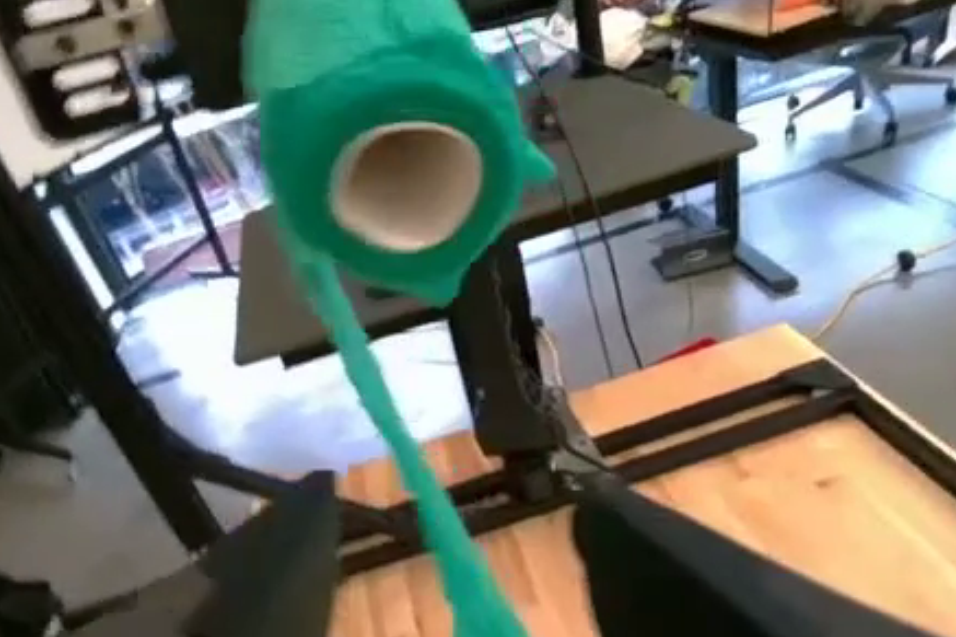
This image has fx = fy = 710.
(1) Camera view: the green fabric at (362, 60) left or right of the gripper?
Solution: Should be left.
